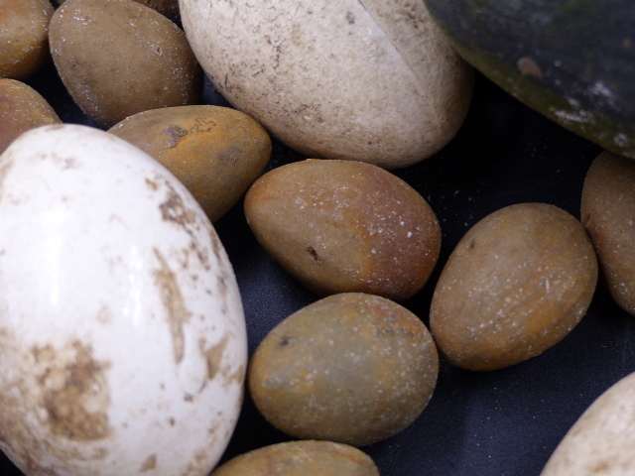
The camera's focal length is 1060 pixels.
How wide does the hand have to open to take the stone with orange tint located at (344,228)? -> 3.8 centimeters
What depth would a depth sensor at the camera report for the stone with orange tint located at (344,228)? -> 28.9 centimeters
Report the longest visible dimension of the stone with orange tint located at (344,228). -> 5.6 centimeters
